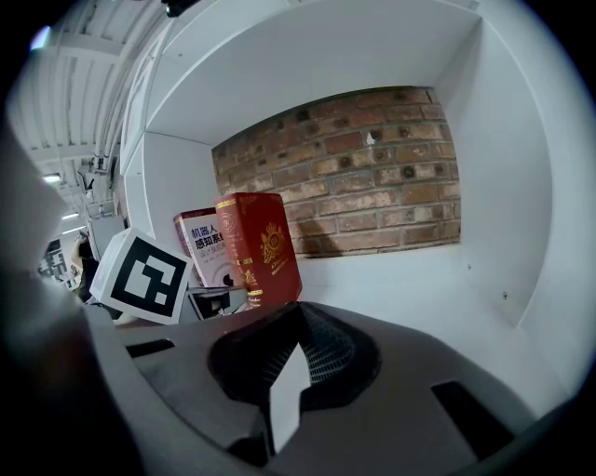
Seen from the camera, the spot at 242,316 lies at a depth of 78 mm.
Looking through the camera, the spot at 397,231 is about 365 mm away.
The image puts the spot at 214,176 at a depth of 414 mm.
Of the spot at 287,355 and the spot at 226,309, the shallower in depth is the spot at 287,355.
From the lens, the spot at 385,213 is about 363 mm away.
